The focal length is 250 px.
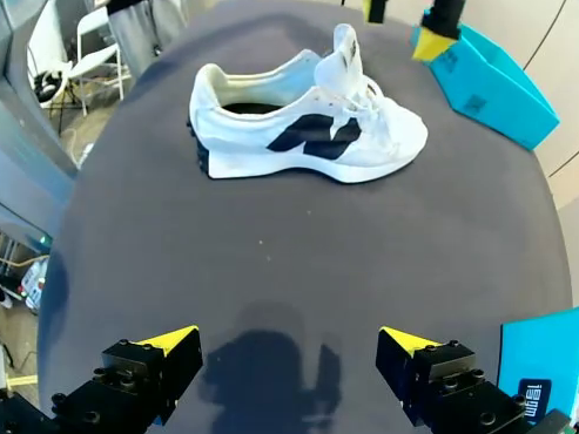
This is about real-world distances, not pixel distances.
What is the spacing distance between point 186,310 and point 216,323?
0.113ft

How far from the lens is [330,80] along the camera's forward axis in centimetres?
19.5

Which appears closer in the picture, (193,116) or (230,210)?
(193,116)

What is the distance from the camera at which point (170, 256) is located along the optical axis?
0.240 metres

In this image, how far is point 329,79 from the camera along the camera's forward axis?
0.194 meters

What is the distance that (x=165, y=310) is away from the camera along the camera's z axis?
0.708 ft

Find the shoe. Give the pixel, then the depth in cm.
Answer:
[303, 130], 22.5 cm

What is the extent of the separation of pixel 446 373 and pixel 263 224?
0.223 metres

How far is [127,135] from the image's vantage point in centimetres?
31.2

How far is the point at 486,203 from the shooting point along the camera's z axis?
301 mm

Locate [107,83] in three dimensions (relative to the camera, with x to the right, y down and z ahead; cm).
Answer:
(-161.7, -125.7, 153.2)

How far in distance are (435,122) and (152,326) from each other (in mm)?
515

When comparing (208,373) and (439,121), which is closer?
(208,373)

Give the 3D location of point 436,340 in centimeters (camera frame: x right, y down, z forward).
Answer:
(16.5, 13.4, 21.5)

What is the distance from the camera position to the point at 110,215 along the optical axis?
0.256 meters

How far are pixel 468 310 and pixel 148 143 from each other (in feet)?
1.582

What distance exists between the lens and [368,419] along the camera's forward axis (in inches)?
7.00

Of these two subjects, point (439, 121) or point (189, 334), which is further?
point (439, 121)
